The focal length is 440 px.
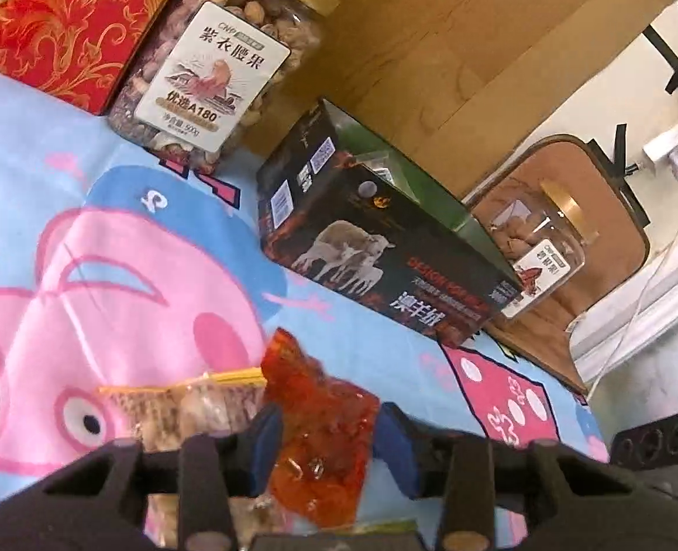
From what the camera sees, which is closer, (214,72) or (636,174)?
(214,72)

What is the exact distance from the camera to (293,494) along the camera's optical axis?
16.0cm

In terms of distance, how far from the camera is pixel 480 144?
45.8cm

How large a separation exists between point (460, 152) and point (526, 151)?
0.261ft

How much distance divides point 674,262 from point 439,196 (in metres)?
0.527

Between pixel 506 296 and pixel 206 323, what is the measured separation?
0.238 meters

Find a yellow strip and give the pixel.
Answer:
(238,377)

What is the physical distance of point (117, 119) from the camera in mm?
241

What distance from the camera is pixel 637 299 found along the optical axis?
638 mm

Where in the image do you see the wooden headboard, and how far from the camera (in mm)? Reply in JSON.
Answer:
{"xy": [472, 16], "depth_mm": 352}

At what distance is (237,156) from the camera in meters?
0.341

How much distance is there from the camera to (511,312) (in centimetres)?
46.9

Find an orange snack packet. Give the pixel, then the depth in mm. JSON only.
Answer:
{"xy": [320, 437], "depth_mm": 185}

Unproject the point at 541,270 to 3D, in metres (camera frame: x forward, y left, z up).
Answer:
(0.438, -0.220, 0.008)

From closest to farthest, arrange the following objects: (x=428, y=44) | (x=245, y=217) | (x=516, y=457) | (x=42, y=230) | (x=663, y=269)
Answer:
(x=516, y=457) < (x=42, y=230) < (x=245, y=217) < (x=428, y=44) < (x=663, y=269)

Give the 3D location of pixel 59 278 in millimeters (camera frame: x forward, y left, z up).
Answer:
(152, 114, 1)

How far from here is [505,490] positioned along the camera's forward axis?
0.086 metres

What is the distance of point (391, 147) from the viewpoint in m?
0.360

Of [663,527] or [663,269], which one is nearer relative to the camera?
[663,527]

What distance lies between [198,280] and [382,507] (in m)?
0.144
